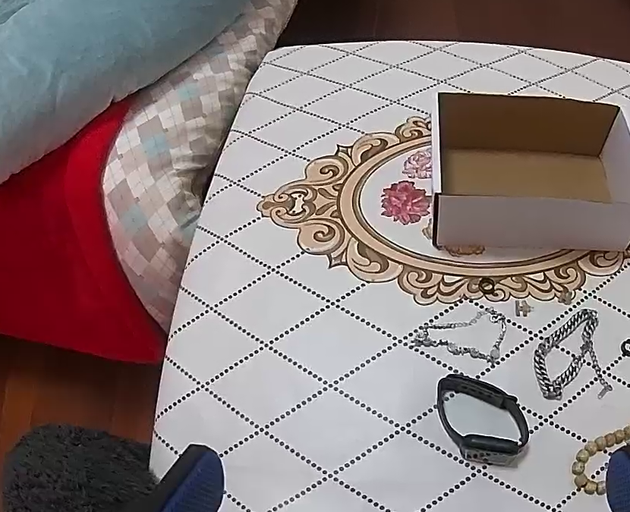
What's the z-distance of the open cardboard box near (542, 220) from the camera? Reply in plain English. 12.7 in from the camera.
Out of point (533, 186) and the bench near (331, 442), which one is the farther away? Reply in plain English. Point (533, 186) is the farther one.
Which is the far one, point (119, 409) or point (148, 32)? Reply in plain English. It would be point (119, 409).
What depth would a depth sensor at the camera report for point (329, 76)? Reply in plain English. Point (329, 76) sits about 20.5 in away.
